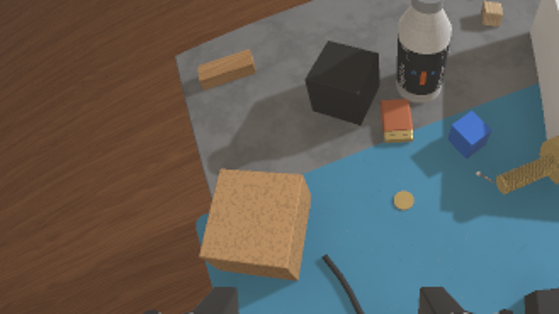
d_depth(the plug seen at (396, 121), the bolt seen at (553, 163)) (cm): 8.3
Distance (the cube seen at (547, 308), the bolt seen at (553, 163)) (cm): 14.4
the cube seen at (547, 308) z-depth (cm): 28.1
